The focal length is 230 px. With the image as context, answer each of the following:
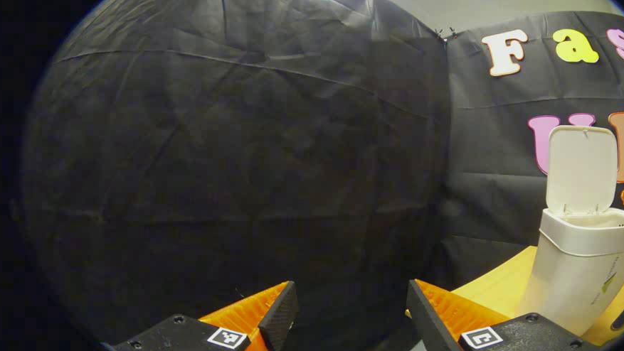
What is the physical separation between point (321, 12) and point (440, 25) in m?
1.090

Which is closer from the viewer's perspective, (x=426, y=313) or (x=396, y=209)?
(x=426, y=313)

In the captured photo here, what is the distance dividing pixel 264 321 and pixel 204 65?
510 mm

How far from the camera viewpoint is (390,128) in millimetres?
672

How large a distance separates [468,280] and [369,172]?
3.122 feet

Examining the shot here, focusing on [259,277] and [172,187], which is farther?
[259,277]

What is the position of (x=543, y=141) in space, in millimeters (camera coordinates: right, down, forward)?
(916, -170, 528)

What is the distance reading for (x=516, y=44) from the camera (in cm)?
55.7

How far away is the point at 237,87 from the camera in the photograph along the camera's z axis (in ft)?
1.435

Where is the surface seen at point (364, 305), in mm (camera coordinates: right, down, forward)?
(158, 508, 638)

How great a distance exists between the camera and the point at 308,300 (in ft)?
1.742

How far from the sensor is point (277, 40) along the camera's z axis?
0.471 metres

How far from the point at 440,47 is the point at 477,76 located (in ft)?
0.992

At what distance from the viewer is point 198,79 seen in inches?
15.44

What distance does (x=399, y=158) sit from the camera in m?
0.693

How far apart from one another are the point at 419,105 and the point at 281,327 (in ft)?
2.928

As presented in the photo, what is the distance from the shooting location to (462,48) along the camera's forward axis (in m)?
0.876

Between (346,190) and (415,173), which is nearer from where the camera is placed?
(346,190)

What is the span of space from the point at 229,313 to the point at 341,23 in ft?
2.607

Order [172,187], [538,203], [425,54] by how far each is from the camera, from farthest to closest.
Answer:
[425,54] → [538,203] → [172,187]

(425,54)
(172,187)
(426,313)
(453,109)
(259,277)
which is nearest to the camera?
(426,313)

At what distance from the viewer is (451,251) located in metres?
0.970

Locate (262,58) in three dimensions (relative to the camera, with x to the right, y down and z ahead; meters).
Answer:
(-0.131, -0.309, 0.457)
